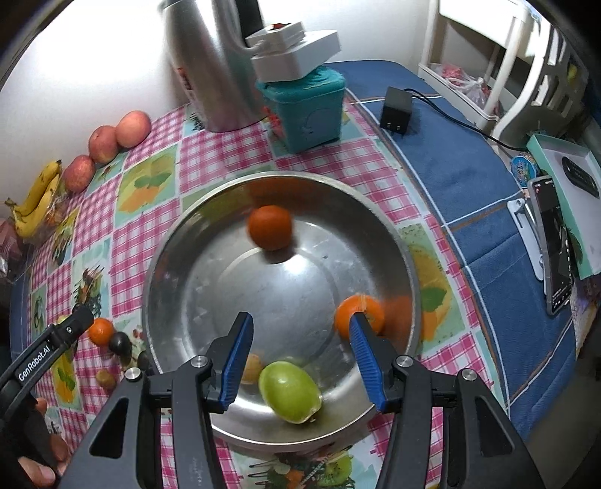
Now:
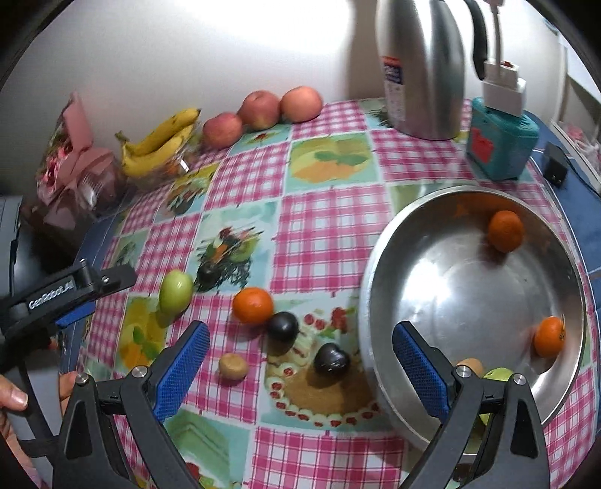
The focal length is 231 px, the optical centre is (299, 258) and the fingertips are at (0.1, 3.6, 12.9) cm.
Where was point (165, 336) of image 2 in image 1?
[73, 368]
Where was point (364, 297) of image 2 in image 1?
[145, 314]
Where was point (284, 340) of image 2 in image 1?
[123, 353]
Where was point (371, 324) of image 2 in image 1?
[152, 335]
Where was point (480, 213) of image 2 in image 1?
[264, 197]
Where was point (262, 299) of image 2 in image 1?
[103, 326]
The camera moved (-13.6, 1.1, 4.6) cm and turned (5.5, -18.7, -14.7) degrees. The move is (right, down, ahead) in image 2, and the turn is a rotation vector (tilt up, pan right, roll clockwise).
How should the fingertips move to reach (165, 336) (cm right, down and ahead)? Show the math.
In image 1: (73, 368)
Lens distortion: too large to triangulate
Depth by eye: about 23.0 cm
Right of the camera: about -16.0 cm
Down from the camera: about 9.2 cm
Offset = (right, down, depth) - fingertips = (-16.0, 9.2, 23.0) - (0.1, 3.6, 12.9) = (-16.1, 5.6, 10.1) cm
Between the fingers? no
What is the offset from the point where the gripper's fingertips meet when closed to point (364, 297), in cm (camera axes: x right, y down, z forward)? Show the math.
In image 1: (145, 314)
Lens distortion: too large to triangulate
Depth by eye: about 15.8 cm
Right of the camera: about 4.6 cm
Down from the camera: about 2.8 cm
Offset = (right, down, depth) - fingertips = (4.6, 2.8, 15.8) - (0.1, 3.6, 12.9) = (4.5, -0.8, 2.9) cm
Between the fingers? no
